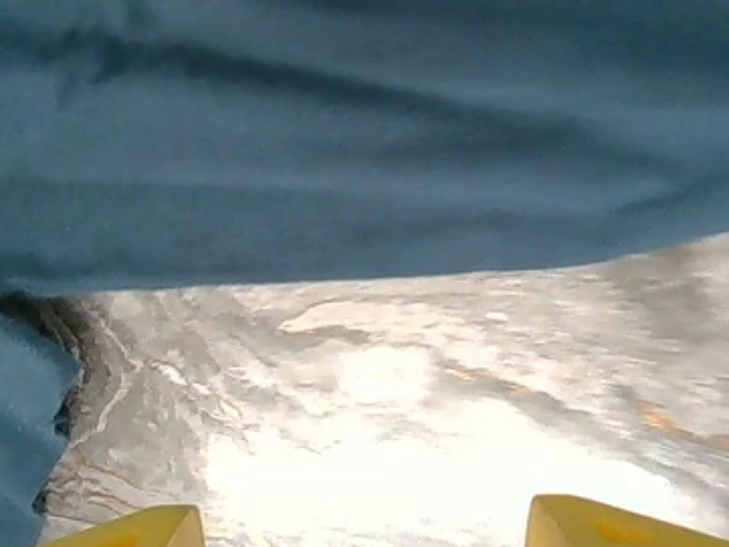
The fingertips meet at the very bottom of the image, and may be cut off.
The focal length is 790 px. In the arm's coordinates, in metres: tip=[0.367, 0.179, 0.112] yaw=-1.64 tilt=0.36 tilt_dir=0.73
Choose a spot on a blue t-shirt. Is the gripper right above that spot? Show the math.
Blue t-shirt: pixel (314, 17)
Spot straight below the gripper: (466, 316)
Error right in the image ≈ -0.032 m
Error up in the image ≈ 0.067 m
Image right, in the arm's axes = (cos(yaw), sin(yaw)) = (cos(-1.64), sin(-1.64)) = (-0.069, -0.998)
Image up, in the arm's axes = (-sin(yaw), cos(yaw)) = (0.998, -0.069)
Move = error right × image right + error up × image up = -0.032 × (-0.069, -0.998) + 0.067 × (0.998, -0.069) = (0.069, 0.027) m
New position = tip + move = (0.367, 0.179) + (0.069, 0.027) = (0.436, 0.206) m
Length of the move = √(0.069² + 0.027²) = 0.074 m
Lined up (within 0.02 m)? 0.074 ≥ 0.02, so no
